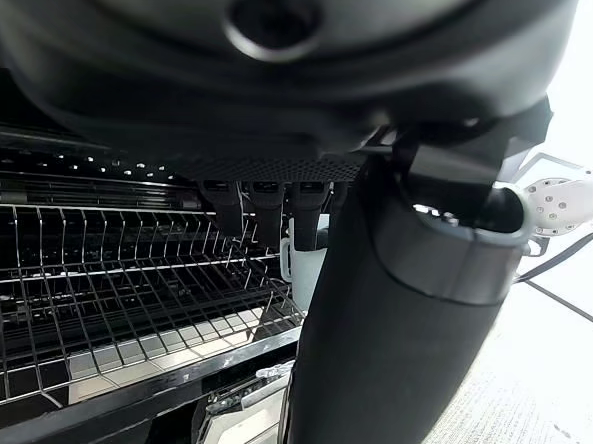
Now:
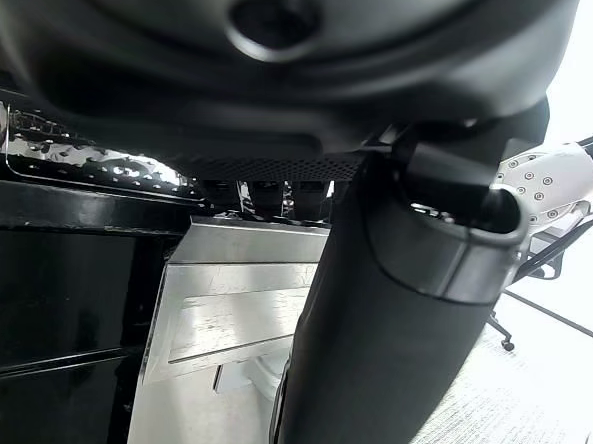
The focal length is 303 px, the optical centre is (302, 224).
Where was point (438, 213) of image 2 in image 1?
on the gripper
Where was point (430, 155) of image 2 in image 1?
on the gripper
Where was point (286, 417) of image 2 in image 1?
on the gripper
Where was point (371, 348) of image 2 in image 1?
on the gripper
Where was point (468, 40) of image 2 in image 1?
on the gripper
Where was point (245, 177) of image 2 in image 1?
on the gripper
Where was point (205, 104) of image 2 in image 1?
on the gripper
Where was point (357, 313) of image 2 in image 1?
on the gripper
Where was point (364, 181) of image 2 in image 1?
on the gripper
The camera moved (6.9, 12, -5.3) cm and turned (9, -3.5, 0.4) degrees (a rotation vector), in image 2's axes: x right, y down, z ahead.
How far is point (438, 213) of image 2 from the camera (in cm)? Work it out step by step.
Same point in image 1: it moves with the camera, so can't triangulate
Depth by eye ≈ 6.2 cm
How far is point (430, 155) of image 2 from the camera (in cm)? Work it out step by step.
Same point in image 1: it moves with the camera, so can't triangulate
Depth by eye ≈ 5.7 cm
